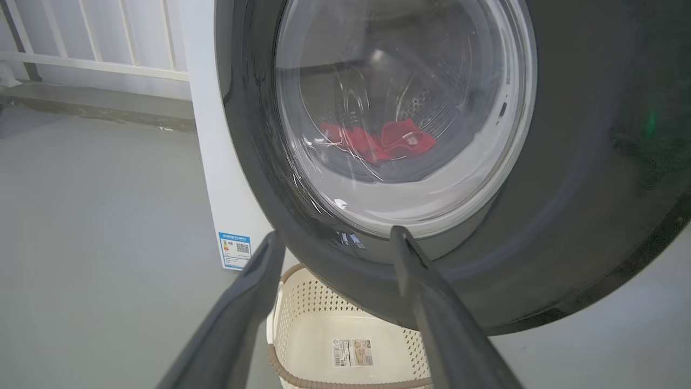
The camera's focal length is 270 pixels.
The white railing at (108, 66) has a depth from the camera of 100 cm.
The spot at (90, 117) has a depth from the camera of 108 cm.
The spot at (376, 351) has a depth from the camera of 49 cm.
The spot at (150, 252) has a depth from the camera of 60 cm.
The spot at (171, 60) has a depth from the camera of 99 cm.
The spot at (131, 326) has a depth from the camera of 46 cm.
